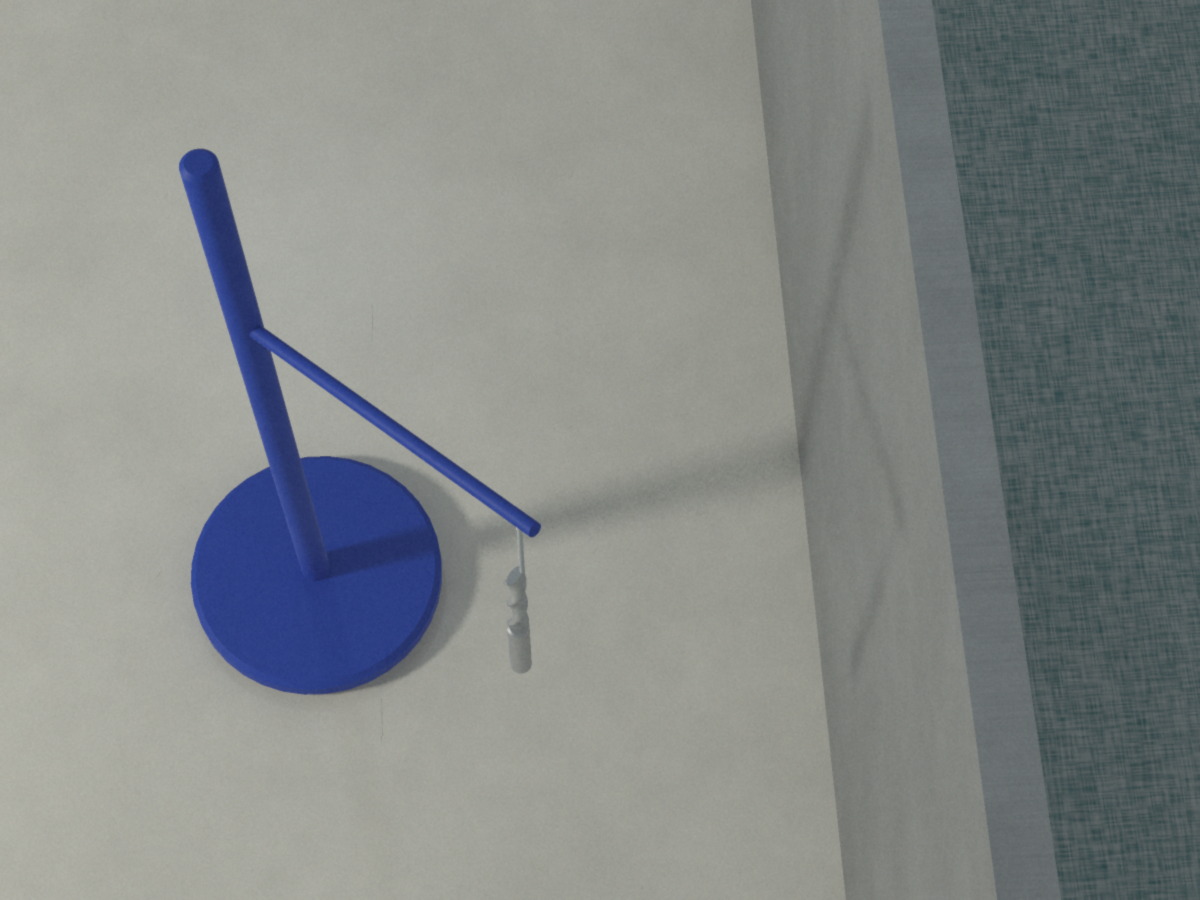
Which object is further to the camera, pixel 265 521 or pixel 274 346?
pixel 265 521

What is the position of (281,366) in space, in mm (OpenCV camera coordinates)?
(-167, -44, 1217)

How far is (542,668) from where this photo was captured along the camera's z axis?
3.772 ft

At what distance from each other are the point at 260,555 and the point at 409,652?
0.293ft

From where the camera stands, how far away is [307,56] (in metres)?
1.296

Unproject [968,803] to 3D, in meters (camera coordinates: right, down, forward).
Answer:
(0.122, 0.117, 0.769)

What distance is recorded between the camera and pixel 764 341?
1.225 m

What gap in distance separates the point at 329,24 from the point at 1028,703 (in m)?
0.700

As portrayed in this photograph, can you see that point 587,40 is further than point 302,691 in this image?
Yes

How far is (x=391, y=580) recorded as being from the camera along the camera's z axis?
1.153 meters

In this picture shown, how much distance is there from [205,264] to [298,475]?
0.241m

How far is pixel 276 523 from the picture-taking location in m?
1.165

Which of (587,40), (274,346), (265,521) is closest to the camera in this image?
(274,346)

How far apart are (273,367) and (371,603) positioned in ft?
0.753

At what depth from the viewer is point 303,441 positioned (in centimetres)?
119.9

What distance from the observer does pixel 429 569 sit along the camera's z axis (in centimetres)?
115.6

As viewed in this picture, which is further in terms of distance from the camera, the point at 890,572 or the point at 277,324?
the point at 277,324

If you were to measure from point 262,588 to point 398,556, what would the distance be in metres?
0.069

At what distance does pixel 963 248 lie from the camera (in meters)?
0.823

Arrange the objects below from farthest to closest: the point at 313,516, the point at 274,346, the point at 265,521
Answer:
the point at 265,521 → the point at 313,516 → the point at 274,346

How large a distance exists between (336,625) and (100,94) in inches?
13.71

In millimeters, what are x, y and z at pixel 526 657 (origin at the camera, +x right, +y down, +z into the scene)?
(-30, 85, 948)

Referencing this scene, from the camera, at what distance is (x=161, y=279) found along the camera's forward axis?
4.060ft
